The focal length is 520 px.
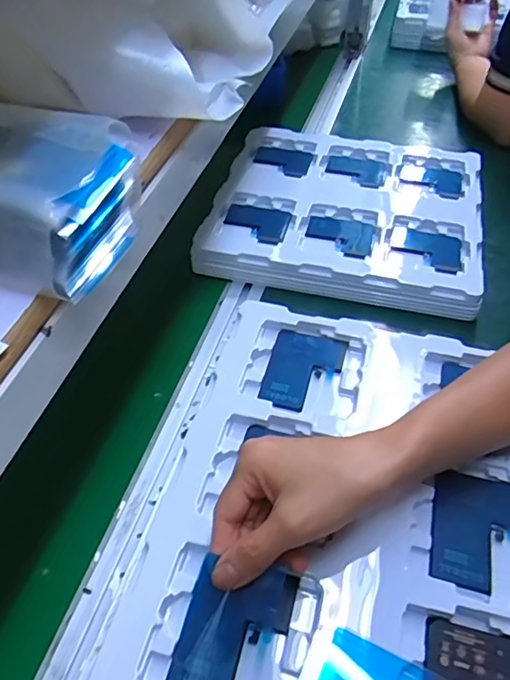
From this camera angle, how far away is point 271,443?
0.317m

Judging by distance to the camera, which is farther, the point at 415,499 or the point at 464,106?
the point at 464,106

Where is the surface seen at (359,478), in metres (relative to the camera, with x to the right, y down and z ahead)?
(0.058, 0.077, 0.292)

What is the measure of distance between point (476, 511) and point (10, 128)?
37.0 centimetres

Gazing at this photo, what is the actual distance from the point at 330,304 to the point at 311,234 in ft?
0.282

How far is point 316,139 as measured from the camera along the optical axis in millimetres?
721

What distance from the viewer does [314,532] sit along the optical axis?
11.40 inches

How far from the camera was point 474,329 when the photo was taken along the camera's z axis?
22.15 inches

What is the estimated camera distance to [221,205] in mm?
639

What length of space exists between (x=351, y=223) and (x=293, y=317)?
213 millimetres

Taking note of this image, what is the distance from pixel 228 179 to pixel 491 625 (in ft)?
1.798

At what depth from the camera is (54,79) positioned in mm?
337

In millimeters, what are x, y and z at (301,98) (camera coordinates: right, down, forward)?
(77, -395, 858)

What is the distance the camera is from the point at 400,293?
1.826 feet

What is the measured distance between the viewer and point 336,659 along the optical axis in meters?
0.288

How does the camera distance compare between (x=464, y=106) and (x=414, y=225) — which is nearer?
(x=414, y=225)

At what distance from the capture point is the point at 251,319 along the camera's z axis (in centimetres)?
46.1

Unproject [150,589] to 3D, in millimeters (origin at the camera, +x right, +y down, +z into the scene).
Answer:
(-65, 154, 324)

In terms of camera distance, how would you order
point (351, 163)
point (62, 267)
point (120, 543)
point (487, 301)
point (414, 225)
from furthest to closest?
point (351, 163), point (414, 225), point (487, 301), point (120, 543), point (62, 267)

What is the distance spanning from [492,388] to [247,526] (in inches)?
7.14

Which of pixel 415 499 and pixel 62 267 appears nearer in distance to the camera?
pixel 62 267

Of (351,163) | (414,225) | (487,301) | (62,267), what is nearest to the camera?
(62,267)

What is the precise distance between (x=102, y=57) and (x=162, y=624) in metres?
0.351
